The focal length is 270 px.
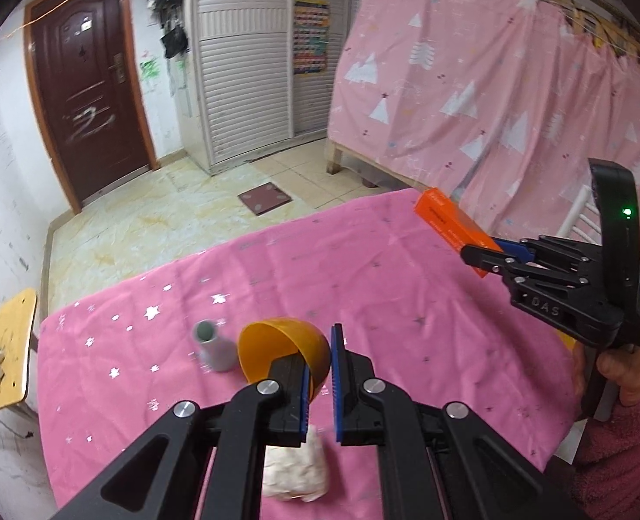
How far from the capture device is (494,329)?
234mm

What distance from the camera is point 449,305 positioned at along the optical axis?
255mm

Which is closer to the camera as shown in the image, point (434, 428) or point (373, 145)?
point (434, 428)

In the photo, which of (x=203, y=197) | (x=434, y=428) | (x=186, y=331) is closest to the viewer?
(x=434, y=428)

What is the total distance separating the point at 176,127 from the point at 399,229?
236.3cm

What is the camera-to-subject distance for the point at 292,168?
1924mm

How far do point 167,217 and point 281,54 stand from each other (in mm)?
1422

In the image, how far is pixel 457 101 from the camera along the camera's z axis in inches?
41.44

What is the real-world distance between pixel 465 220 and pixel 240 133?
6.409 feet

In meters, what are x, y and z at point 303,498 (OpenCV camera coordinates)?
(-0.010, 0.142, 0.113)

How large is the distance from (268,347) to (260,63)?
2.031 m

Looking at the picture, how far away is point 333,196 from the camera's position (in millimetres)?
1689

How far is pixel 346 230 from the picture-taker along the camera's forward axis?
32.1 centimetres

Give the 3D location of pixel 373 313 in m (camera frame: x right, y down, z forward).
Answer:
(0.051, 0.050, 0.247)

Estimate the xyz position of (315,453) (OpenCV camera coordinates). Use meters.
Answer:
(-0.003, 0.119, 0.134)

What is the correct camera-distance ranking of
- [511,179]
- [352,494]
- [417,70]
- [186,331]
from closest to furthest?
[352,494], [186,331], [511,179], [417,70]

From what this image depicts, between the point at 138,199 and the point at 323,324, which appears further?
the point at 138,199

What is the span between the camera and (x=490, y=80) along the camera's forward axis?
87.5 centimetres

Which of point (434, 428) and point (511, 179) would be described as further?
point (511, 179)

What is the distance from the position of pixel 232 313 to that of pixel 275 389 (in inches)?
7.02

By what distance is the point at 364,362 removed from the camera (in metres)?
0.094

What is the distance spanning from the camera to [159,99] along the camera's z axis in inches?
63.75

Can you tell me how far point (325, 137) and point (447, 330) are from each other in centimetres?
243.1
